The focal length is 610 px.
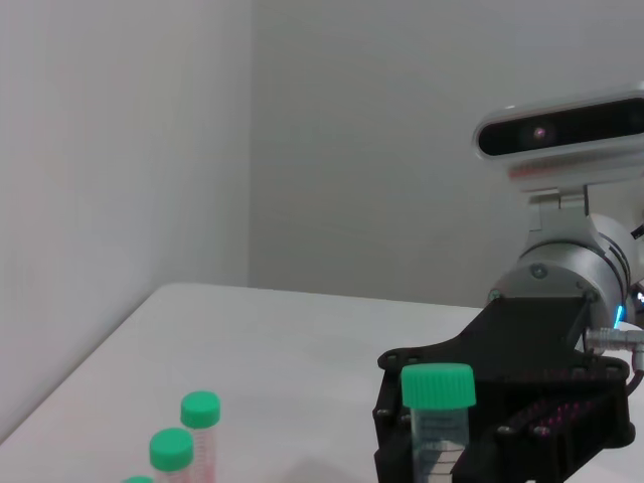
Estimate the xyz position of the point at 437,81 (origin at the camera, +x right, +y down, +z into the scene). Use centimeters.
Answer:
(20.2, -27.1, 102.2)

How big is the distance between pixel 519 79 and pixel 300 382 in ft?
2.147

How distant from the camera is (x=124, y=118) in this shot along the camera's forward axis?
673 mm

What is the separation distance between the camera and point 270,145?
110.8cm

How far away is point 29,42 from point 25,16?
0.021m

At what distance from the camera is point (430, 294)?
45.54 inches

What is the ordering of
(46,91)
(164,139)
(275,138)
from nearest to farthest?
(46,91) → (164,139) → (275,138)

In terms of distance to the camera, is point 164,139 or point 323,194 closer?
point 164,139

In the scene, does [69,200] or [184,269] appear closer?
[69,200]

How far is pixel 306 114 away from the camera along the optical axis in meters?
1.077

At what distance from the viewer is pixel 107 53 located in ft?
2.055

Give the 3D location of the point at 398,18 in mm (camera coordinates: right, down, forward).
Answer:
(136, -367, 1003)

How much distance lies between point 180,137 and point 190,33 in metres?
0.136

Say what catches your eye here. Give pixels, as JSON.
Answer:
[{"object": "capped tube", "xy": [438, 386]}]

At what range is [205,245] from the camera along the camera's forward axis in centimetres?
96.0

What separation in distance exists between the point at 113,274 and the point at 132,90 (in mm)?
206

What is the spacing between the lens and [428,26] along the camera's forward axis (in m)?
0.999

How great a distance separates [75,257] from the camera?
61.3 cm
